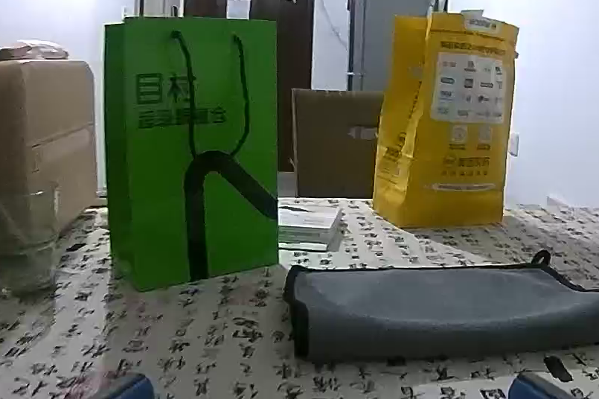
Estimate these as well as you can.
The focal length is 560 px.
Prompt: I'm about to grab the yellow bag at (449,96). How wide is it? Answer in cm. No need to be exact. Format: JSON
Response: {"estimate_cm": 19}

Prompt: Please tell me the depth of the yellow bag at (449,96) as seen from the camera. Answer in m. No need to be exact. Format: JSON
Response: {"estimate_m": 0.72}

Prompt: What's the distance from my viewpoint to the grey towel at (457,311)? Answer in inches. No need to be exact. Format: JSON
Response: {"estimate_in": 18}

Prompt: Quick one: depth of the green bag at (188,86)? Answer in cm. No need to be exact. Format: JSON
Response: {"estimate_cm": 51}

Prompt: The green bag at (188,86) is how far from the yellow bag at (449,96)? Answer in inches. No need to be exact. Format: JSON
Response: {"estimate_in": 14}

